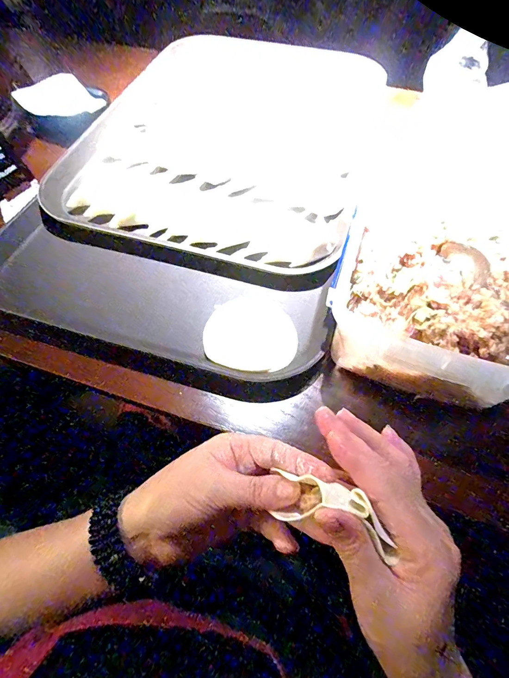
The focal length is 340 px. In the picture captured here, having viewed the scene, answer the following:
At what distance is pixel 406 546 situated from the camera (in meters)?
0.177

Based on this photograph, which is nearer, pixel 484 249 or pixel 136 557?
pixel 136 557

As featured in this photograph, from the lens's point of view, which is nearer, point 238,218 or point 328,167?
point 238,218

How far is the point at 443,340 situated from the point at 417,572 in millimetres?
166

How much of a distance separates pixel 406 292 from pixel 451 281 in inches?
1.57

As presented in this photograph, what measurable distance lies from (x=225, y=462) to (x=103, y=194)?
0.348 metres

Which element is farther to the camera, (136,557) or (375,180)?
(375,180)

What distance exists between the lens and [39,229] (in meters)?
0.405

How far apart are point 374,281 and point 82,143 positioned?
0.428 metres

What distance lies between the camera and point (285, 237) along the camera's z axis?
1.288ft

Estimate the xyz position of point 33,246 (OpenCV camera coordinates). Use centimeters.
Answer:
(-25.6, -10.7, 39.7)

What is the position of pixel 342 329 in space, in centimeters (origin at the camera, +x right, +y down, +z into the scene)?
(8.4, -0.9, 32.8)

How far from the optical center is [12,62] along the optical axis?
459 millimetres

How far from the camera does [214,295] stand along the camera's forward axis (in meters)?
0.352

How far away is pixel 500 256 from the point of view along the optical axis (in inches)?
13.13

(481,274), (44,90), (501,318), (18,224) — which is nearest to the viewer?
(501,318)

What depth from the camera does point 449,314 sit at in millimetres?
291

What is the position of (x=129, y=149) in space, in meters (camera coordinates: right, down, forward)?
(-0.169, -0.257, 0.464)

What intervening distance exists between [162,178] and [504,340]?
1.384 feet

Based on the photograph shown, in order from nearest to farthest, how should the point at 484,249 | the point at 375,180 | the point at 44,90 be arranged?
the point at 484,249
the point at 375,180
the point at 44,90

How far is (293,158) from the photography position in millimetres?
470

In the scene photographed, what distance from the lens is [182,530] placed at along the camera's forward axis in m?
0.216

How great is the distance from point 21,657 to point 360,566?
0.695 ft
